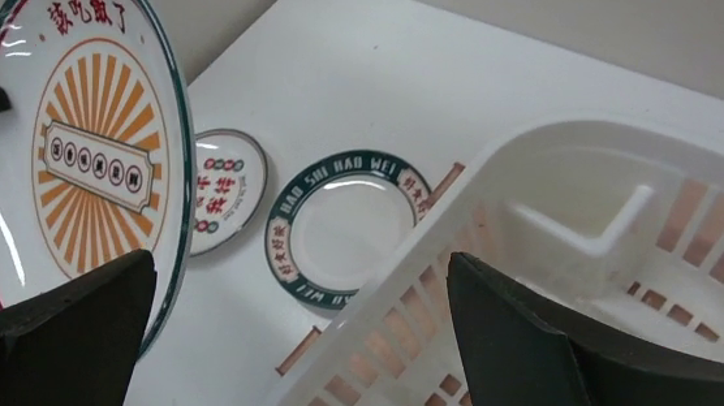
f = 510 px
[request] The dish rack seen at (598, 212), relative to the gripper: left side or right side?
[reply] Right, no doubt.
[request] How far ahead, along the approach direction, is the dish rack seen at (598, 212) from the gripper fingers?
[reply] That'd be 17.8 cm.
